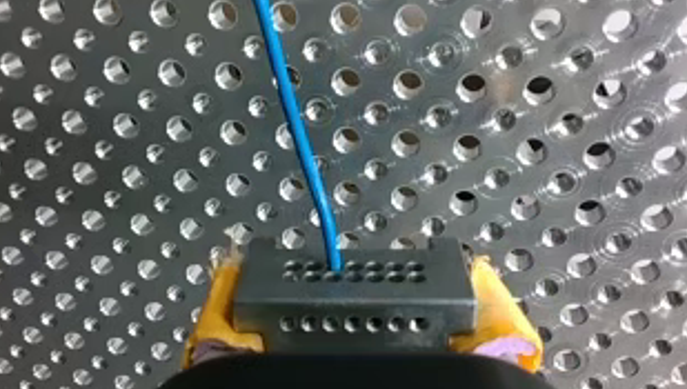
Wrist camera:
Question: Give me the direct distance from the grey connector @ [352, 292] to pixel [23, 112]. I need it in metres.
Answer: 0.182 m

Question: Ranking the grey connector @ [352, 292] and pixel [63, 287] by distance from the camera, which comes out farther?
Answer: pixel [63, 287]

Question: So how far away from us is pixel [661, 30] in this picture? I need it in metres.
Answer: 0.191 m

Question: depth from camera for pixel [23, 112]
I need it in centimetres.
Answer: 24.6 cm

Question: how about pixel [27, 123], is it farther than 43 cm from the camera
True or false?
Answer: false

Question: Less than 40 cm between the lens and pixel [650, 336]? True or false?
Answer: true

